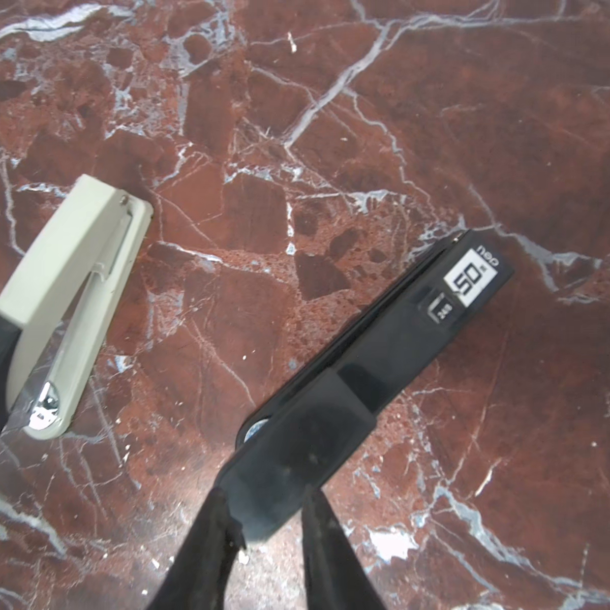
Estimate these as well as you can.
> what depth is the black stapler at (366, 380) at
[A] 129.5 cm
[B] 60.1 cm
[C] 12.9 cm
[D] 27.9 cm
[C]
> How big is the sideways gap from the hand to the black stapler at (366, 380), and which way?
[A] right 4.1 cm
[B] left 4.1 cm
[A]
